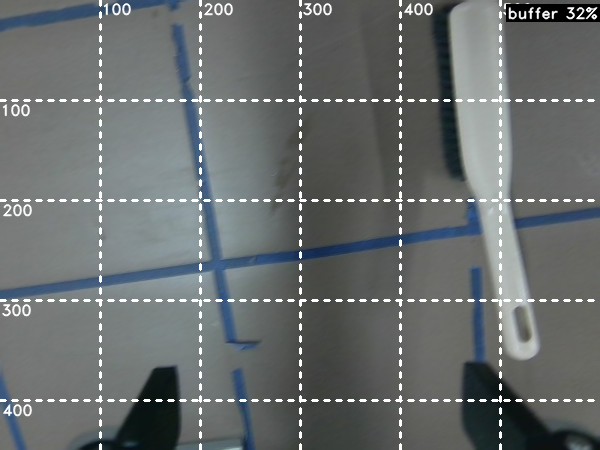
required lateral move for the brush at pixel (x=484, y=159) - Right
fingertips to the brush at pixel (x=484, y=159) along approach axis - 20.7 centimeters
